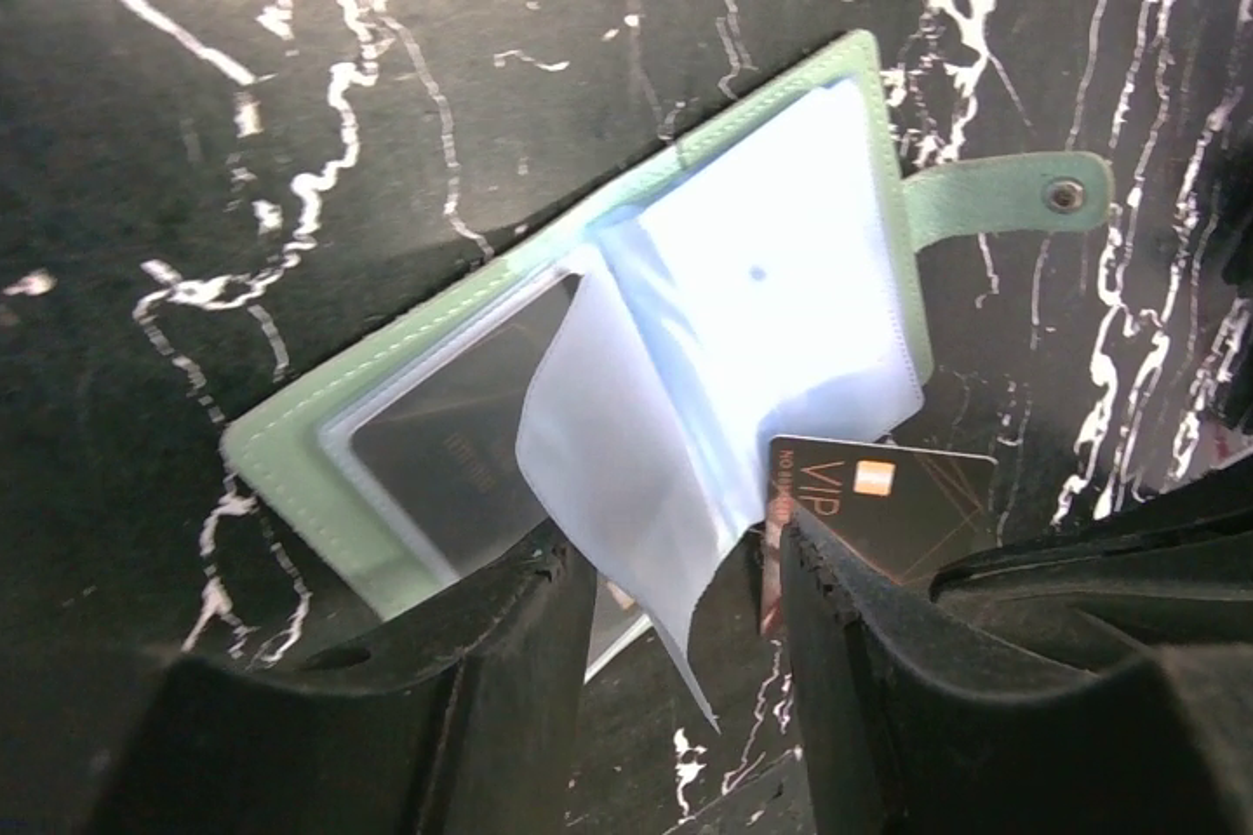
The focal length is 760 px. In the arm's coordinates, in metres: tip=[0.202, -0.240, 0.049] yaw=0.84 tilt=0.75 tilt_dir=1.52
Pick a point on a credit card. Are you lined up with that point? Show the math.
Credit card: at (897, 496)
Where the gripper would land, going straight down: (627, 471)
Gap right in the picture ≈ 0.066 m
Gap up in the picture ≈ -0.018 m
Picture right, in the arm's axes = (cos(yaw), sin(yaw)) = (cos(0.84), sin(0.84)) = (0.667, 0.745)
Picture up, in the arm's axes = (-sin(yaw), cos(yaw)) = (-0.745, 0.667)
Move = gap right × picture right + gap up × picture up = 0.066 × (0.667, 0.745) + (-0.018) × (-0.745, 0.667) = (0.057, 0.037) m
New position = tip + move = (0.202, -0.240) + (0.057, 0.037) = (0.259, -0.203) m
Length of the move = √(0.057² + 0.037²) = 0.068 m
Lined up (within 0.02 m)? 0.068 ≥ 0.02, so no
